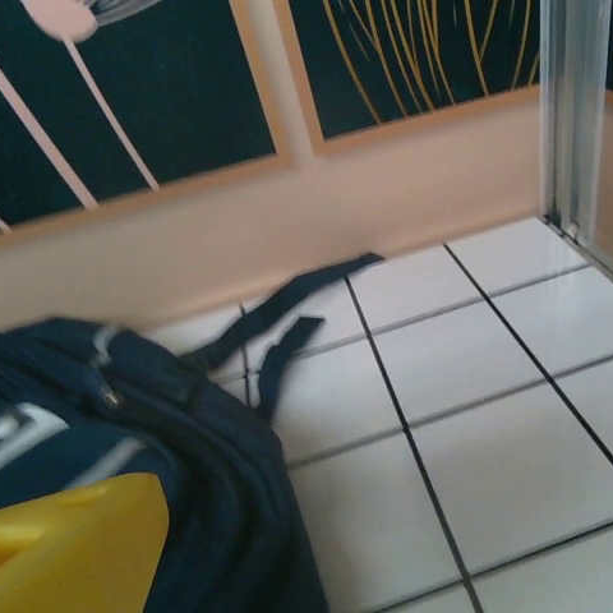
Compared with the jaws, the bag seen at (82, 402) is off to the left.
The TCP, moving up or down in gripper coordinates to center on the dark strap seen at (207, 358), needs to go 13.7 cm down.
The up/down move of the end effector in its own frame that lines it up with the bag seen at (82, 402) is 13.0 cm down.
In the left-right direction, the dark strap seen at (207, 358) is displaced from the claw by 14.0 cm left.
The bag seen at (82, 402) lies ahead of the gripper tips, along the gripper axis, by 20.1 cm.
